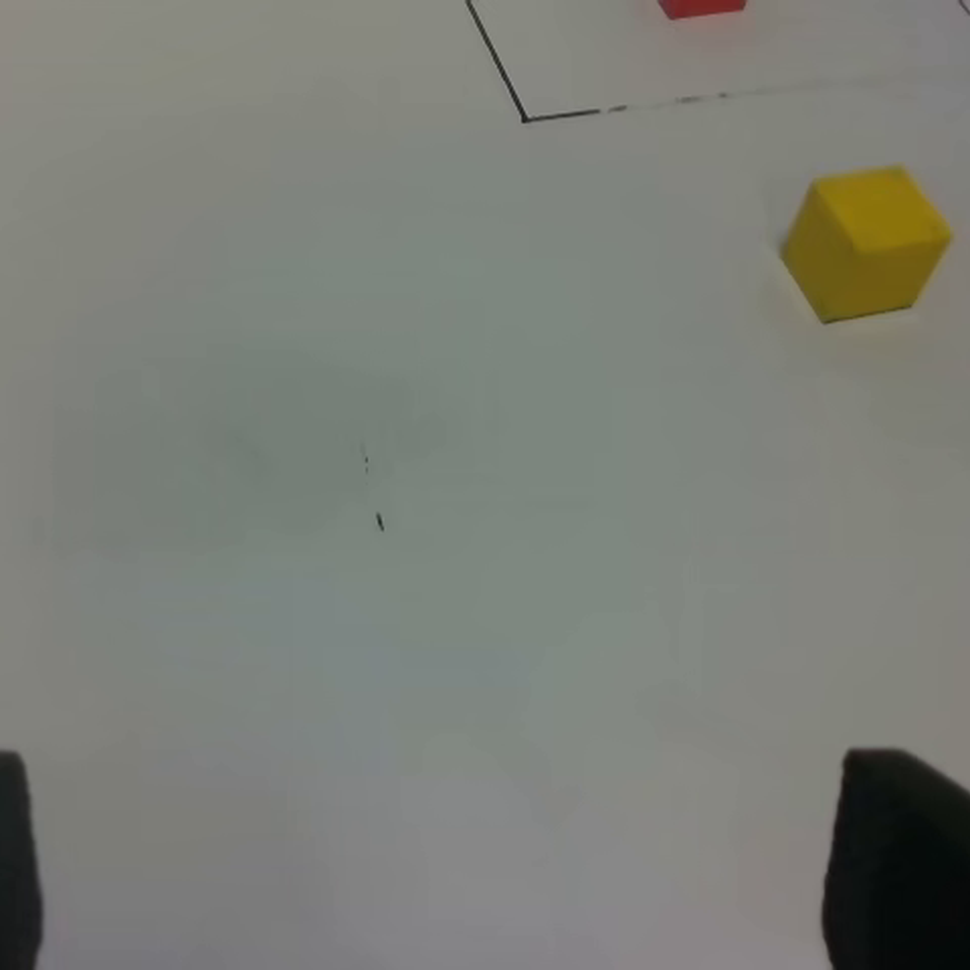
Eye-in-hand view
the loose yellow cube @ (863, 245) span across: 6.1 centimeters
